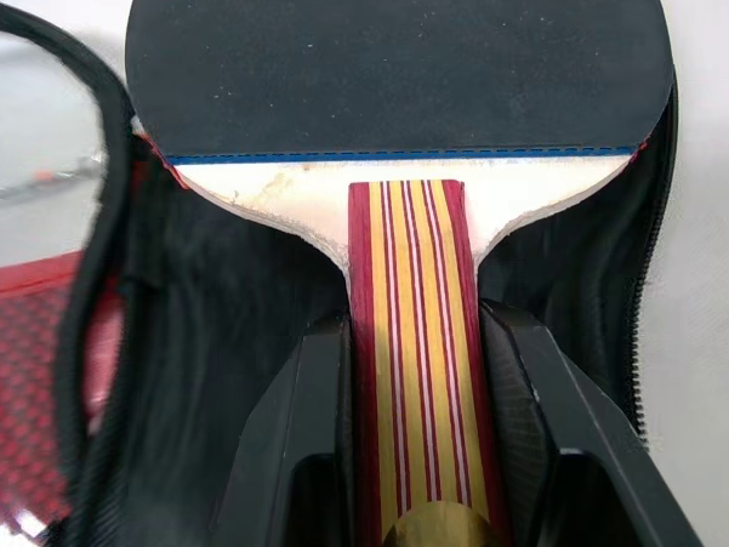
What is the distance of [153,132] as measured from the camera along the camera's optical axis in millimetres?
116

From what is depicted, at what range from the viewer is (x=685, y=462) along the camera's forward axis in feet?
0.387

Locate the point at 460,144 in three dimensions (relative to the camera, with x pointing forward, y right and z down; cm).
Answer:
(11.4, 2.3, -3.1)

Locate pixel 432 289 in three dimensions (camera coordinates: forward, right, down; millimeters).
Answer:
(88, 13, 3)

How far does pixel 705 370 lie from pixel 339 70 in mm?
126

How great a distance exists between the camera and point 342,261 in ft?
0.346

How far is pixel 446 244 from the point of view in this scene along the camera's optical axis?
9.5 centimetres

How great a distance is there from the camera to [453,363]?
0.265 ft

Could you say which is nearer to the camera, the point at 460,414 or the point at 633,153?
the point at 460,414

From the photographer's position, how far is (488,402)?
0.260 ft

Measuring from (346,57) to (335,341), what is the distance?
0.079m

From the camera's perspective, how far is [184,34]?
0.122 m

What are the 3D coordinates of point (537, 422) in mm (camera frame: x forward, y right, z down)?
(62, 23, 20)

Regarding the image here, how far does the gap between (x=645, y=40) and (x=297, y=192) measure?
10.3cm

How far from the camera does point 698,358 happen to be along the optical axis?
0.128 meters

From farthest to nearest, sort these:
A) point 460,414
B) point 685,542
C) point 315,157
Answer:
1. point 315,157
2. point 460,414
3. point 685,542

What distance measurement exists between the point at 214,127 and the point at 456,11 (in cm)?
7.1

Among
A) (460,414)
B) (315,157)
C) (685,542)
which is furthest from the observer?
(315,157)

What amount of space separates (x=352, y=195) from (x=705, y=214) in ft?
0.391

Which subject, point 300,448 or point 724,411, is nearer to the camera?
point 300,448

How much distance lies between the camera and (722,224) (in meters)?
0.145

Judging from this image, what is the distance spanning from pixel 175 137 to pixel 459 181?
0.069m
